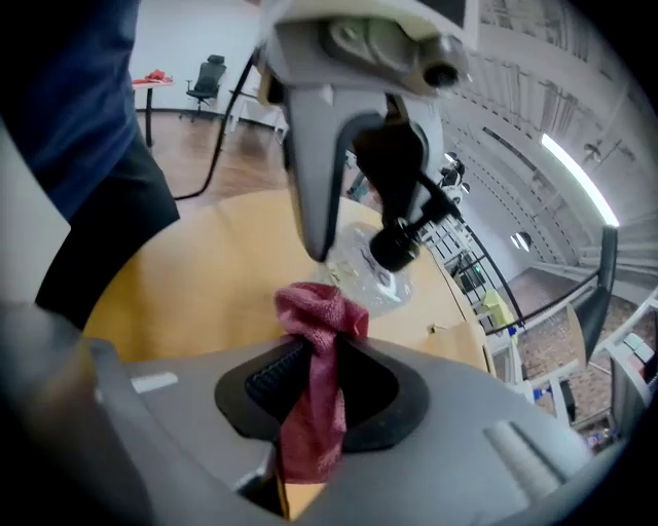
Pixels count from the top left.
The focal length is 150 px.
80 mm: is the surface at (214, 275) farther than that from the camera?
Yep.
So how far away from us is the surface at (225, 154) in this picture?
About 1573 mm.
How far back from the lens is the surface at (388, 219)?
About 120 mm.
In terms of distance to the camera, which is greater: the surface at (298, 208) or the surface at (447, 299)?
The surface at (447, 299).
Checking: how far is the surface at (336, 295) from my camera right now?
About 103 mm.
